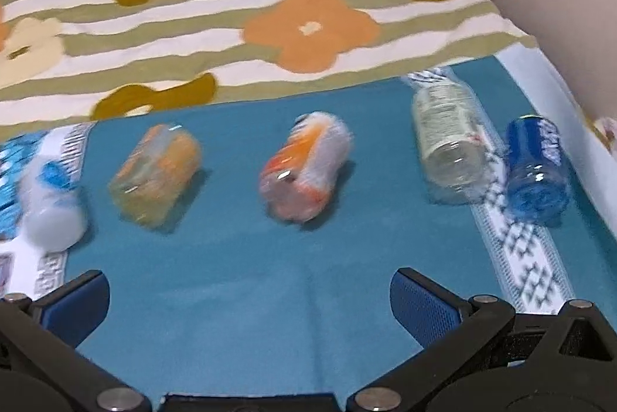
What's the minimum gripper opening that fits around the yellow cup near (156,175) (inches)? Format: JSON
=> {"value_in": 2.4}
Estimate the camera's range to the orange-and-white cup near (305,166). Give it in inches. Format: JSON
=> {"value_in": 13.9}
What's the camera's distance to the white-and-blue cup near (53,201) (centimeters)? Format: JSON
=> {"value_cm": 36.3}
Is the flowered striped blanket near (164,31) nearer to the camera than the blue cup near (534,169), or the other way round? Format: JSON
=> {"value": "blue cup"}
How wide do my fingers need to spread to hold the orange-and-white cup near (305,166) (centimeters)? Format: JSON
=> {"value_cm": 5.6}
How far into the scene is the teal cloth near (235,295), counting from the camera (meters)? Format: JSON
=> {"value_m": 0.353}
